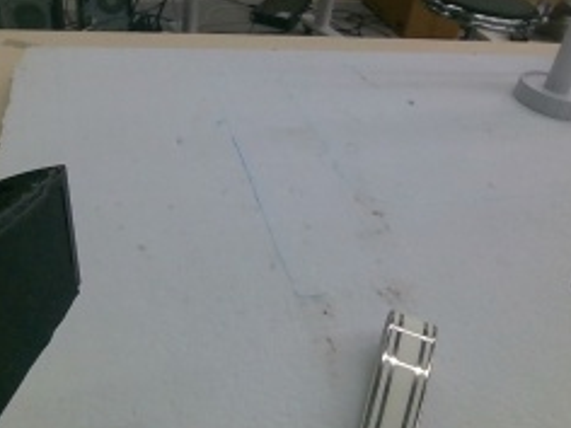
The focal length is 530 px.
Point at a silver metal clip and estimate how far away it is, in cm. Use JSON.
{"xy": [398, 383], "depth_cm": 16.9}
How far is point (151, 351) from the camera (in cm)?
19.1
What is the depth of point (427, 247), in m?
0.258
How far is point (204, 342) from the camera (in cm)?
19.7
